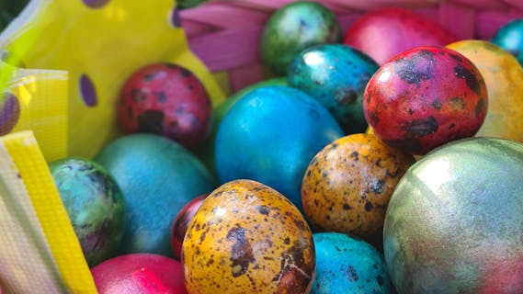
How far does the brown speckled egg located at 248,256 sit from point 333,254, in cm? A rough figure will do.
3 centimetres
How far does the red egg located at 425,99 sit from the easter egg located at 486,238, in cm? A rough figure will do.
4 centimetres
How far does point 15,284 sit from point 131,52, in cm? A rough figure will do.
12 centimetres
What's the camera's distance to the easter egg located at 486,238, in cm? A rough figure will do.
27 centimetres
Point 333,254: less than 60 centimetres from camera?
Yes
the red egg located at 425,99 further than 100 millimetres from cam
Yes
